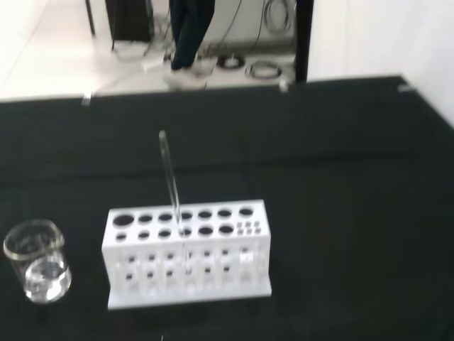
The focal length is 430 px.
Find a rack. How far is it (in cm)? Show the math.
Pixel: (185, 253)
Edges: (104, 260), (269, 246)
Span in the image = √((269 − 104)² + (260 − 246)²) = 166 px
True span ≈ 22.8 cm
Depth = focal length × true span / span in the image = 430 × 22.8 / 166 = 59.1 cm
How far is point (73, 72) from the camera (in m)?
2.773
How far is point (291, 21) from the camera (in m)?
2.998
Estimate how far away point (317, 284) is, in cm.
63.5
